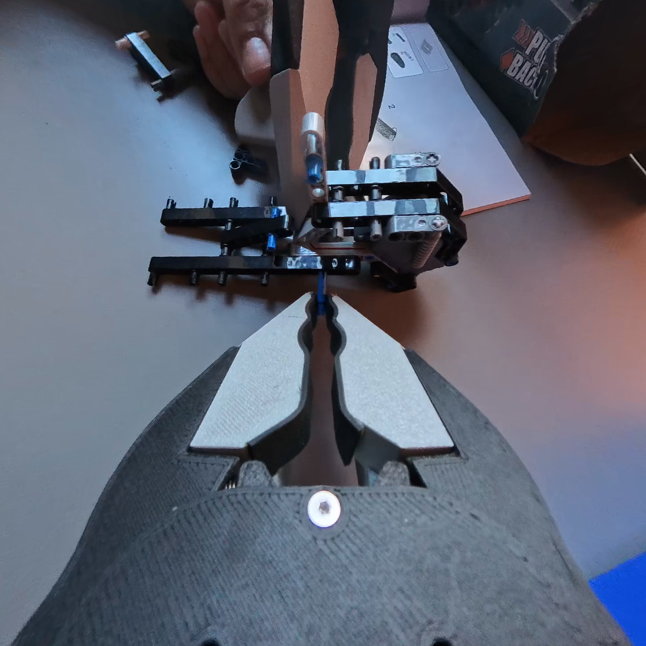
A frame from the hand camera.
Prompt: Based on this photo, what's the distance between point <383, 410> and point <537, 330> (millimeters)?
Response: Looks like 157 mm.

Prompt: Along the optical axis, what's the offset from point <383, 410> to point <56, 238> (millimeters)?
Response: The gap is 84 mm.

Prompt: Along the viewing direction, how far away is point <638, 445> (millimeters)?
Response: Looks like 158 mm.

